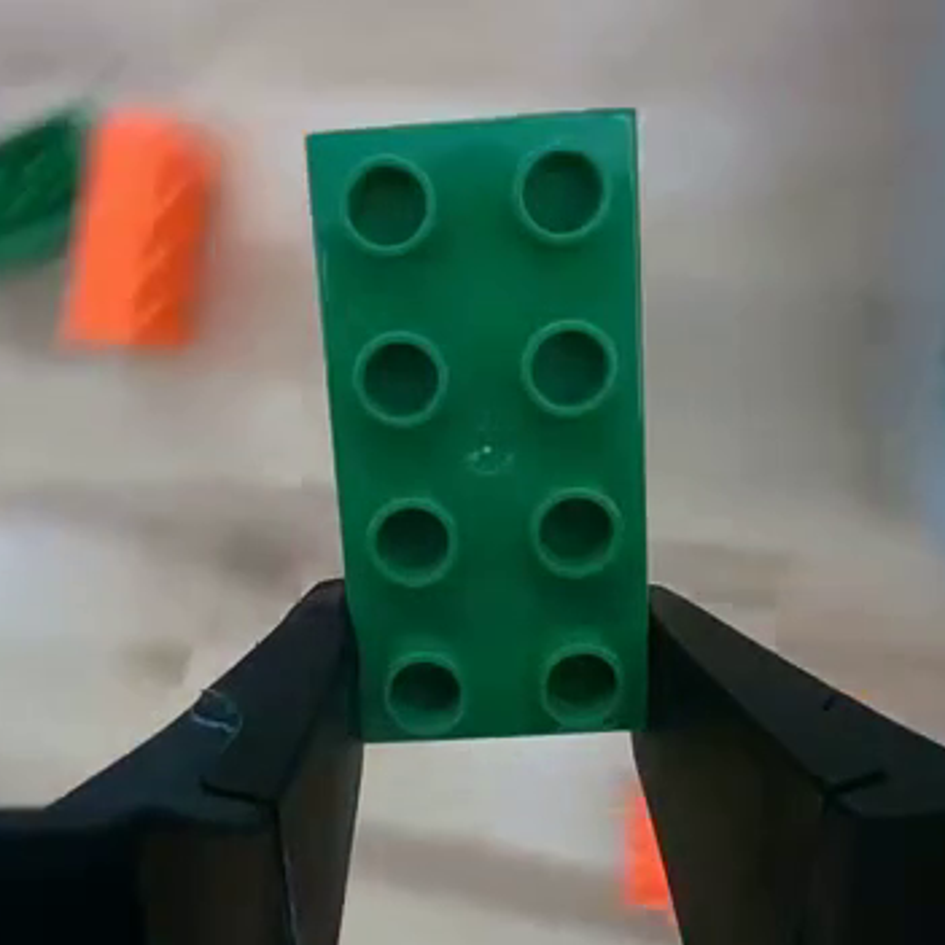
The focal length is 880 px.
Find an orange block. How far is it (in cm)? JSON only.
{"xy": [146, 157], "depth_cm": 24.4}
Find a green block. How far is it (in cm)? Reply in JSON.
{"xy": [475, 214], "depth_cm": 8.1}
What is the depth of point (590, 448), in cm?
8.5
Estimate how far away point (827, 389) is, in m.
0.236
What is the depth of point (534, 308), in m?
0.082
